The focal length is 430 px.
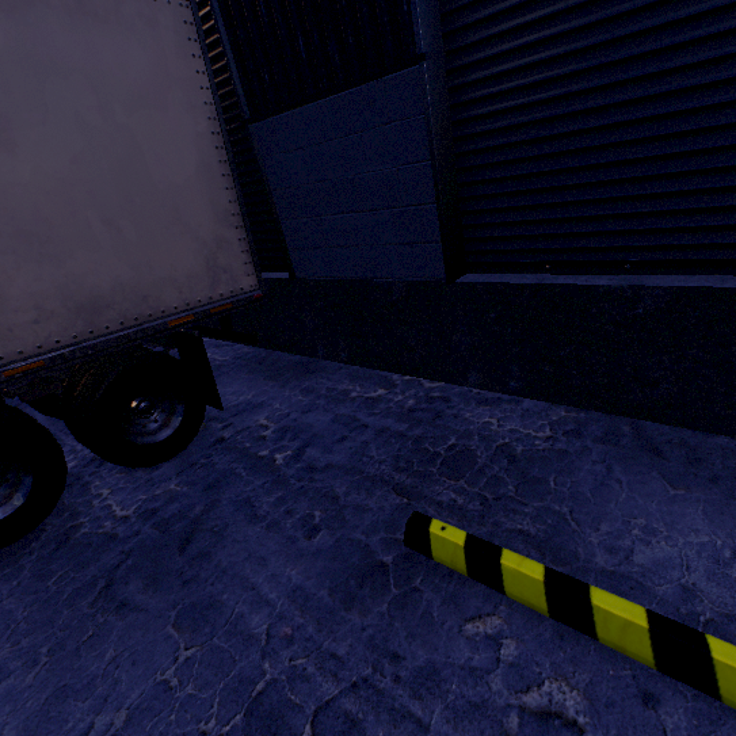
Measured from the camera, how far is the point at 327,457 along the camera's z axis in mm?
3855

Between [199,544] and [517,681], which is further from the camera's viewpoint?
[199,544]

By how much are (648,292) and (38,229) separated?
4.23 m

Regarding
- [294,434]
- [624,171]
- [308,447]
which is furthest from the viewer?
[294,434]

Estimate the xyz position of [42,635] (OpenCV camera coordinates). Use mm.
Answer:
(-1935, 1594, 2631)

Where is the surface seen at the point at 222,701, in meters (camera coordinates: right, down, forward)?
(-0.69, 1.60, 2.09)

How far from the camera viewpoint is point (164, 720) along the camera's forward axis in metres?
2.06

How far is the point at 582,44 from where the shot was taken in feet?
8.17

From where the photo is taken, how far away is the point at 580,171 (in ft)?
9.11

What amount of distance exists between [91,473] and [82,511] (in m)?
0.64

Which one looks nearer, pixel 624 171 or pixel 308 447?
pixel 624 171

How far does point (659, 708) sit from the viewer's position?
1737mm

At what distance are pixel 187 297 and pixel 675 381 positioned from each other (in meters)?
4.03

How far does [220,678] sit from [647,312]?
126 inches

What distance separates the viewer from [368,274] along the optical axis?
4105 mm

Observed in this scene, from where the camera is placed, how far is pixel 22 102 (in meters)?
3.11

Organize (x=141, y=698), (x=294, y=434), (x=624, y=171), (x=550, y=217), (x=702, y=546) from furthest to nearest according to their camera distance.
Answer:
(x=294, y=434)
(x=550, y=217)
(x=624, y=171)
(x=702, y=546)
(x=141, y=698)

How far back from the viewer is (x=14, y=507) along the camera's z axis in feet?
11.2

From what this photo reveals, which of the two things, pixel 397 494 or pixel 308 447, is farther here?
pixel 308 447

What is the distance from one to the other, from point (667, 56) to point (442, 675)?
336cm

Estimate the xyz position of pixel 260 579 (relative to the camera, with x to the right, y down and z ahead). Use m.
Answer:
(-0.67, 1.33, 2.73)

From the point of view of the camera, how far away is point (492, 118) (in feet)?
9.78

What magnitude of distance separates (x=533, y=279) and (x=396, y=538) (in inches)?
81.8
